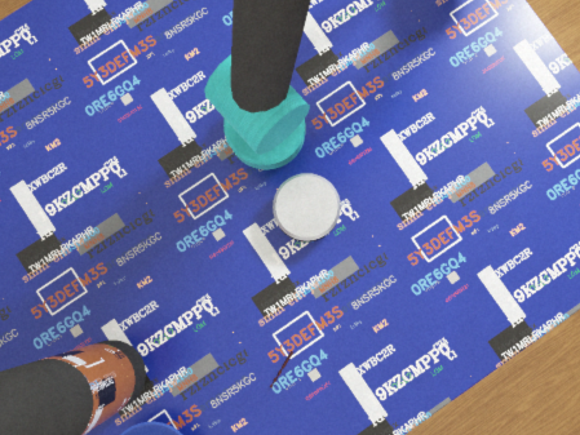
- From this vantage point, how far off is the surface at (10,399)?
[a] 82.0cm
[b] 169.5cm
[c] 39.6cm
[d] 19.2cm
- c
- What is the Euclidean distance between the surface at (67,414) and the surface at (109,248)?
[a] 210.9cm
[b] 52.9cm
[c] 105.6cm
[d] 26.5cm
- d
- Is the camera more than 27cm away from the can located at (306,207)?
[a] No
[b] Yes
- b
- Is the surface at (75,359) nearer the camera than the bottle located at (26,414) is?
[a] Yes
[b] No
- b
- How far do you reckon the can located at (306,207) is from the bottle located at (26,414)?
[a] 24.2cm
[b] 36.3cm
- b
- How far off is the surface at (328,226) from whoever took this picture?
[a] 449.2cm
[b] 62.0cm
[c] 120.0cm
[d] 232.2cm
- b
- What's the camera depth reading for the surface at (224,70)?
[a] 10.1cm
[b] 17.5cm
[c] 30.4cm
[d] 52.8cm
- d
